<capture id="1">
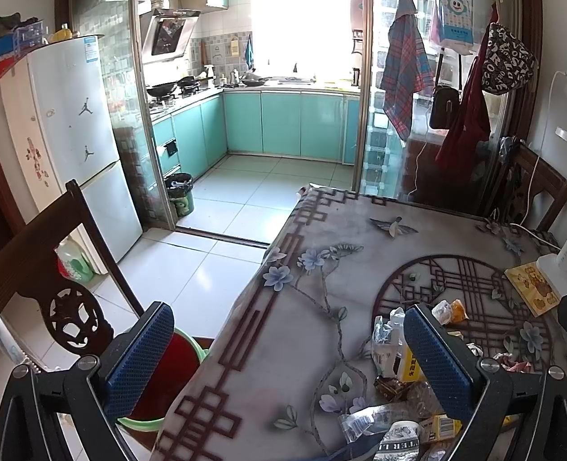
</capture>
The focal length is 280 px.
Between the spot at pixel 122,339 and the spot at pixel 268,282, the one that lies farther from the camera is the spot at pixel 268,282.
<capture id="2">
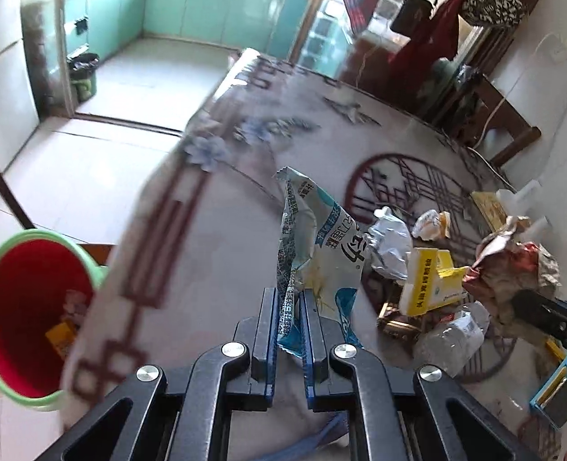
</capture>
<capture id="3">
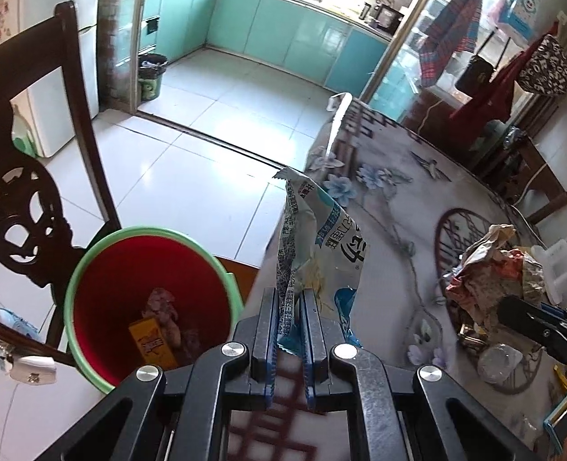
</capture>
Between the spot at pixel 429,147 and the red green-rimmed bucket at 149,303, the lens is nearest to the red green-rimmed bucket at 149,303.
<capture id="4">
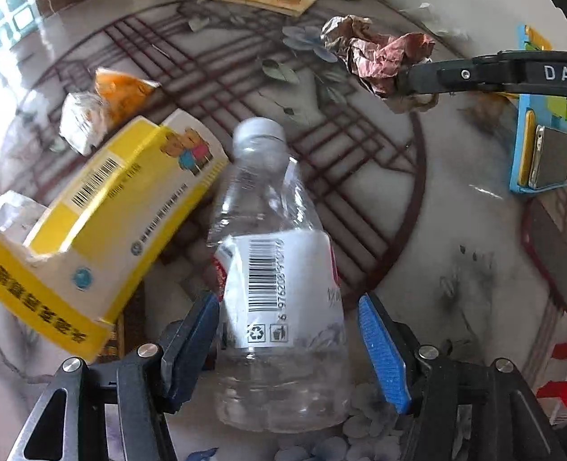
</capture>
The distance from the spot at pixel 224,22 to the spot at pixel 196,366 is 1 foot.
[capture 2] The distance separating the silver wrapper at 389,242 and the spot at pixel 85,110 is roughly 6 feet.
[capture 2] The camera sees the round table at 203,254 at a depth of 1 foot.
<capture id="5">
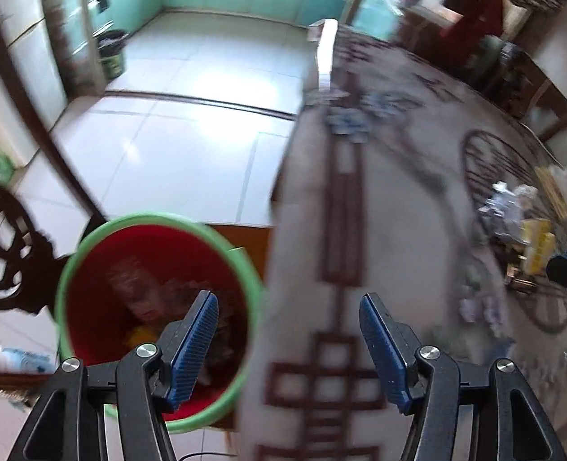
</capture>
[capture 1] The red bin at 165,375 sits 2 feet from the camera.
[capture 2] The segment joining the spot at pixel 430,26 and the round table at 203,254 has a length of 3 feet.
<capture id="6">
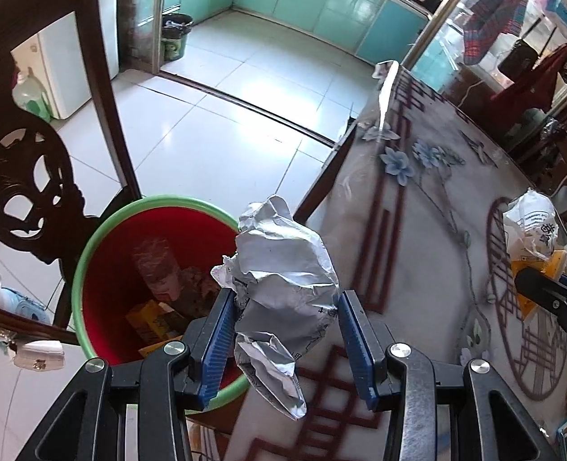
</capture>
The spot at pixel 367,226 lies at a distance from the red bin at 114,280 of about 1 foot.
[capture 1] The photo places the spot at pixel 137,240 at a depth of 6 feet.
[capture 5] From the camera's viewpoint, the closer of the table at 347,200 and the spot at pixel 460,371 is the spot at pixel 460,371.
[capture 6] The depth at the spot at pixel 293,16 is 7 feet.
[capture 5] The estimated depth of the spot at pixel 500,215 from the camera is 1 foot.
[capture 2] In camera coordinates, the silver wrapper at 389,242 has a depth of 1 foot.
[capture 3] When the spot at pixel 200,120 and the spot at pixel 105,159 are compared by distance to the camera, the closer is the spot at pixel 105,159.
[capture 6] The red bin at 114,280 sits 1 foot from the camera.
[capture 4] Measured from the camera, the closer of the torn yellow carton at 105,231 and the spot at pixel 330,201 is the torn yellow carton at 105,231.
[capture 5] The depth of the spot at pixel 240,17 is 6 feet.
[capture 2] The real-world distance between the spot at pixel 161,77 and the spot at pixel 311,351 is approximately 7 feet.
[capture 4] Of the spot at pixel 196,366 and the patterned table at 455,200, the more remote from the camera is the patterned table at 455,200.
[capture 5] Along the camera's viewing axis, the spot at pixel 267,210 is 4 feet out.
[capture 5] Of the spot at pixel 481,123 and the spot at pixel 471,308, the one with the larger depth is the spot at pixel 481,123.
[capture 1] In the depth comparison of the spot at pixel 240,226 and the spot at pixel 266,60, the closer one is the spot at pixel 240,226.
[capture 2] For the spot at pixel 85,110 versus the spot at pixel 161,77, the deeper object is the spot at pixel 161,77.
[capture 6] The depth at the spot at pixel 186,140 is 4 feet.
